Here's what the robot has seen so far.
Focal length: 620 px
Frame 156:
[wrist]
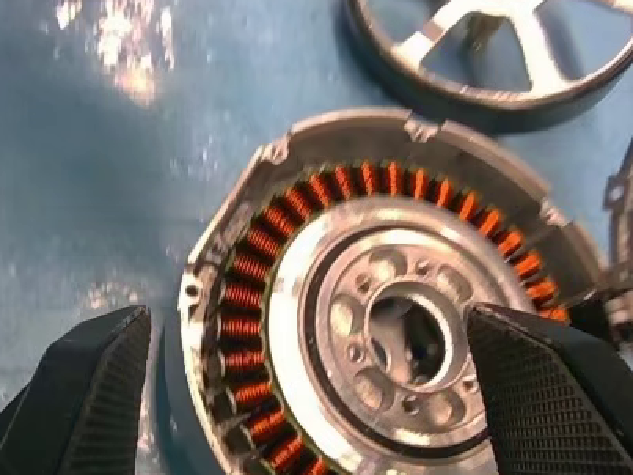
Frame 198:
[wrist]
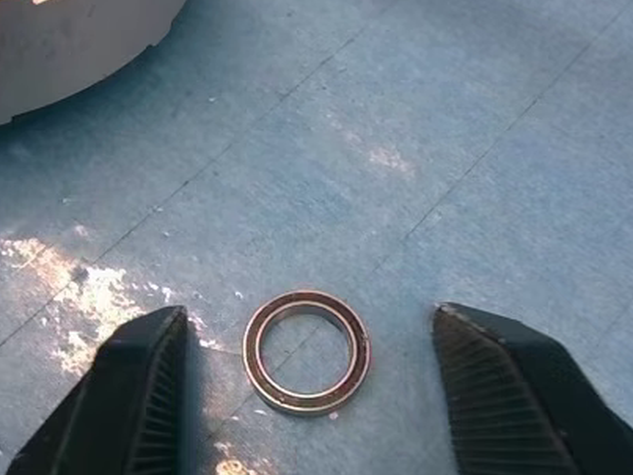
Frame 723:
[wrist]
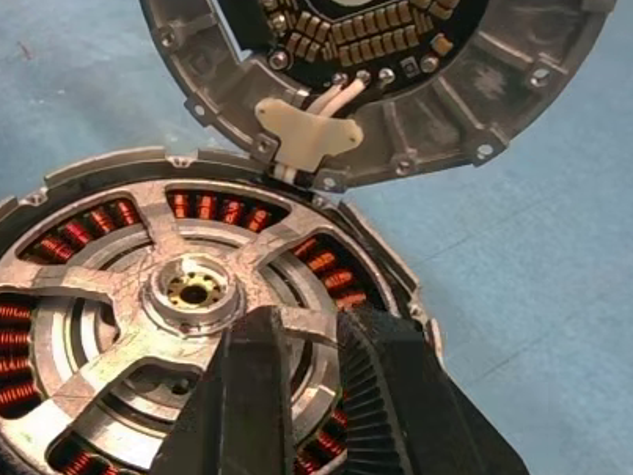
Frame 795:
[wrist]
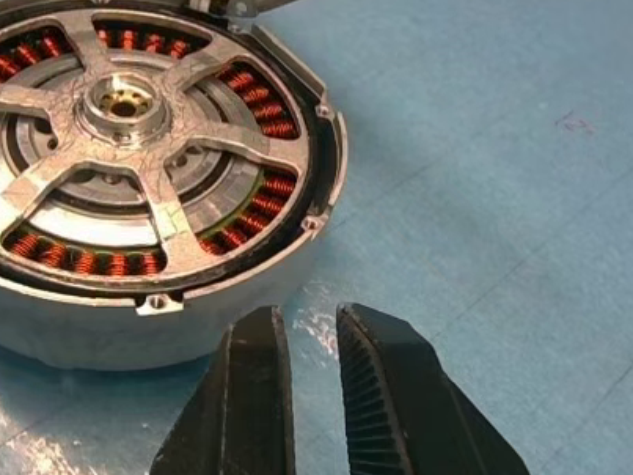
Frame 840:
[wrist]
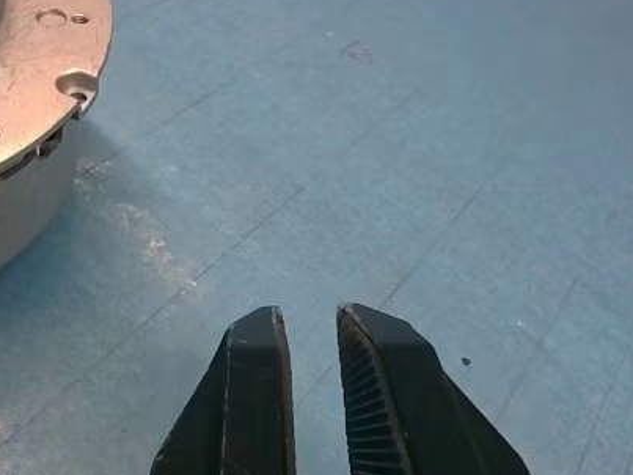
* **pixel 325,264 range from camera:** 6.3 in
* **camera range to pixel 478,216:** 7.6 in
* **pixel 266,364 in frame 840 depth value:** 3.0 in
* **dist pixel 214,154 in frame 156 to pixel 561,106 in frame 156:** 3.6 in
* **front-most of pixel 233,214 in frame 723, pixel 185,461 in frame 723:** pixel 185,461 in frame 723
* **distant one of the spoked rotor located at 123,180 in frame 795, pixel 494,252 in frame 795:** pixel 494,252 in frame 795
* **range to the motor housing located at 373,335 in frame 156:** 4.9 in
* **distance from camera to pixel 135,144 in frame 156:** 5.9 in
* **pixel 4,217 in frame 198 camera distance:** 4.4 in
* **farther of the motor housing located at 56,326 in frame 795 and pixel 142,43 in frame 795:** pixel 142,43 in frame 795
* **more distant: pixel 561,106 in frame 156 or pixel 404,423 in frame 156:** pixel 561,106 in frame 156
